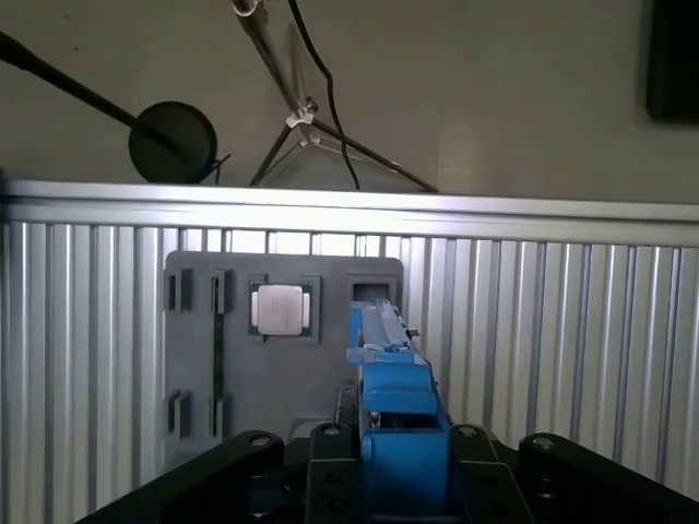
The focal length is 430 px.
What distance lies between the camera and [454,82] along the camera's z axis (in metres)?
1.17

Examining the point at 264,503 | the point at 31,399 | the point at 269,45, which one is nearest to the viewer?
the point at 264,503

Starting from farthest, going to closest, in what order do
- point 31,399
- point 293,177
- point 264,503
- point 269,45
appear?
point 293,177, point 269,45, point 31,399, point 264,503

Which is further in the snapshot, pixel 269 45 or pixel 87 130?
pixel 87 130

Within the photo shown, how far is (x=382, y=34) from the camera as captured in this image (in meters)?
1.17

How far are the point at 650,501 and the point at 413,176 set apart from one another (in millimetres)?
1076

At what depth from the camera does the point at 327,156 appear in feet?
3.74

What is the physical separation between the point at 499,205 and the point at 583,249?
0.284ft

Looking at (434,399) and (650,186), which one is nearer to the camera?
(434,399)

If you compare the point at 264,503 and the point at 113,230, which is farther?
the point at 113,230

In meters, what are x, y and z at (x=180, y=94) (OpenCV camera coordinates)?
(-0.456, -0.471, 1.164)

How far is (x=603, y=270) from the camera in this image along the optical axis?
1.259 feet

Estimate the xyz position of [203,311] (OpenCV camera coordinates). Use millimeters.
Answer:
(-125, 37, 372)

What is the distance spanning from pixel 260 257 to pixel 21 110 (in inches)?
48.13

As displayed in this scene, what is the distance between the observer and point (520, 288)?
0.39 m

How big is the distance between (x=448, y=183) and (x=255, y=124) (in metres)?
0.55

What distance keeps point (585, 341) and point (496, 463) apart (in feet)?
1.12

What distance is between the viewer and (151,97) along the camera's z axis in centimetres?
116.4

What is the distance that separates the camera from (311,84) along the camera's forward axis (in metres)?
1.17

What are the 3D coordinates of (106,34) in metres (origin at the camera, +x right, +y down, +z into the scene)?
(-0.659, -0.636, 1.162)

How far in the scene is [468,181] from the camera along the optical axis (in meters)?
1.18

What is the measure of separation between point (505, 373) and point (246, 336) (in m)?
0.23

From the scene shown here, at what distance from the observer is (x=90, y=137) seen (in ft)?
3.85
